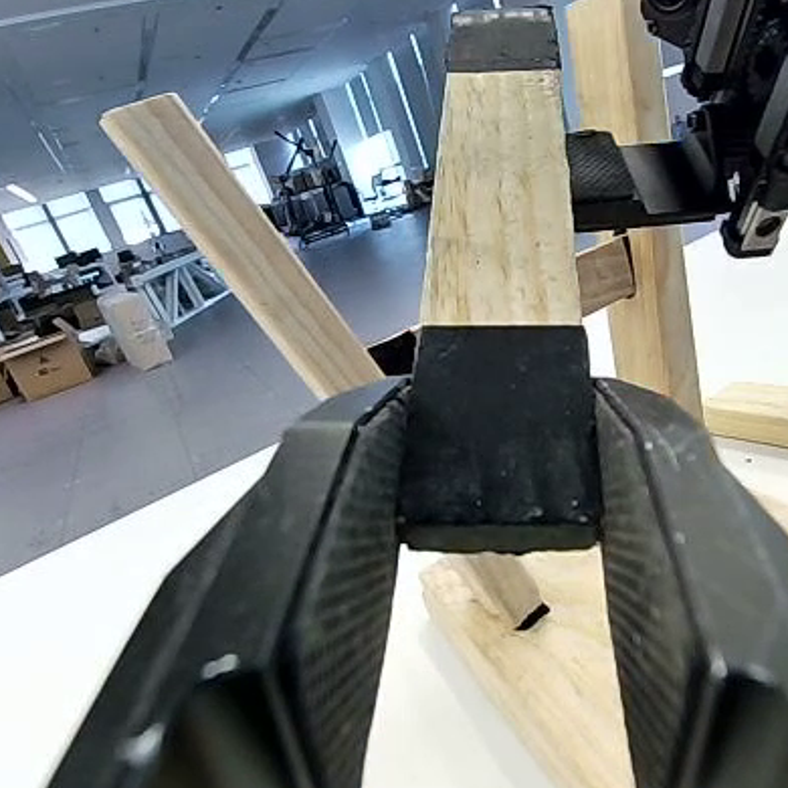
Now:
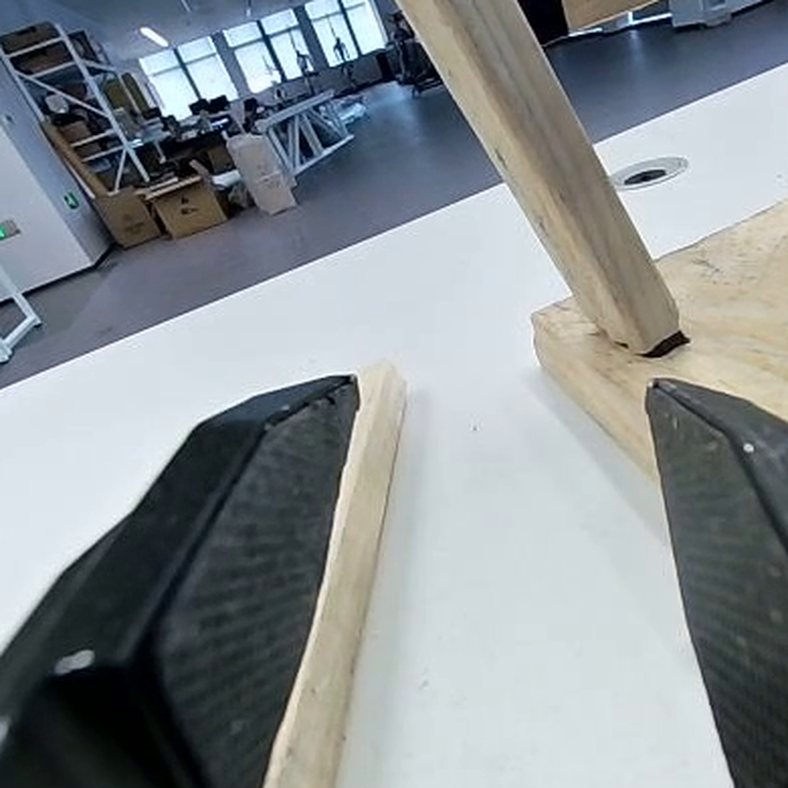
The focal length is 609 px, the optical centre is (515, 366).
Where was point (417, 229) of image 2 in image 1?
hidden
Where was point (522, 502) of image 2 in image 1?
[414, 782]
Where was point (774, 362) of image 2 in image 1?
hidden
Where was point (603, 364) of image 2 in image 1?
[481, 637]
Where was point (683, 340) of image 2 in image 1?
[545, 610]
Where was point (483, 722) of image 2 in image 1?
out of view
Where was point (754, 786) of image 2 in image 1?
on the gripper
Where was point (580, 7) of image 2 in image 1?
hidden
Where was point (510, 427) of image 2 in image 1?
[401, 690]
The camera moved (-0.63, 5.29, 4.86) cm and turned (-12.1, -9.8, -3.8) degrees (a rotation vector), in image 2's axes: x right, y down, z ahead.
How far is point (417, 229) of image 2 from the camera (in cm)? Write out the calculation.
Same point in image 1: hidden, so can't triangulate
Depth by eye ≈ 48.9 cm
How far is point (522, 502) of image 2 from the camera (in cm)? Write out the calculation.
Same point in image 1: (414, 782)
Lens distortion: small
Corrected for the turn = (414, 782) rotated by (12.1, 9.8, 3.8) degrees = (504, 607)
Shift in y = 607 - 502 = 105 px
Pixels from centre = 607 - 366 = 241 px
Depth = (focal length * move down - pixels from centre * move ahead) / shift = (609 * 5.29 - 241 * 4.86) / 105 = (3221.61 - 1171.26) / 105 = 2050.35 / 105 = 19.5 cm
